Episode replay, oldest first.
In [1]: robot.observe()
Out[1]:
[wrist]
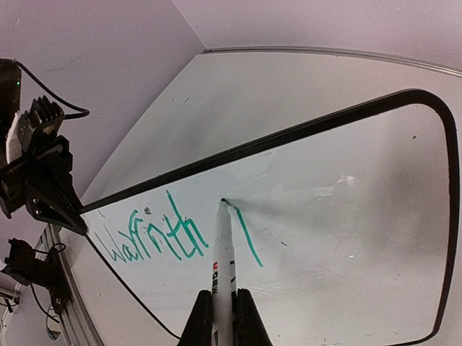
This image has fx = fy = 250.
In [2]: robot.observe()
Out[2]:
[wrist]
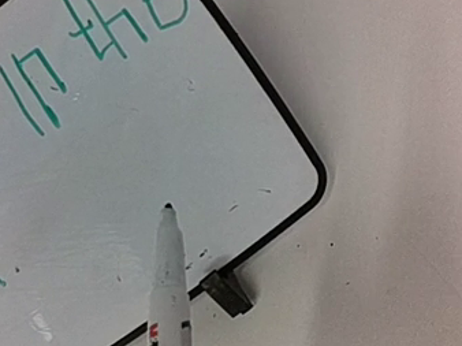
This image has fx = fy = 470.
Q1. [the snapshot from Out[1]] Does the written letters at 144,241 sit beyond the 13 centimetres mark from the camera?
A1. yes

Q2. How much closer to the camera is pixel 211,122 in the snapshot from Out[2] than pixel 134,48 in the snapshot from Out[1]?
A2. 36.3 centimetres

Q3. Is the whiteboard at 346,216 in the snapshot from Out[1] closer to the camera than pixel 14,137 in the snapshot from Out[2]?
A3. yes

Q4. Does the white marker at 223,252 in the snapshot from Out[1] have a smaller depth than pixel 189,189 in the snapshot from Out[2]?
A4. yes

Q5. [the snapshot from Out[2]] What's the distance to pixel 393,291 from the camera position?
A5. 27.6 centimetres

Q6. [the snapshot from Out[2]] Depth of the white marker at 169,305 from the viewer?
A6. 10.4 centimetres

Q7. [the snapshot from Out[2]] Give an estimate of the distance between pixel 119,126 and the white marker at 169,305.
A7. 16.6 centimetres

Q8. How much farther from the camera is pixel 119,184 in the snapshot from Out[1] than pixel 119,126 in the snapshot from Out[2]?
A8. 31.0 centimetres

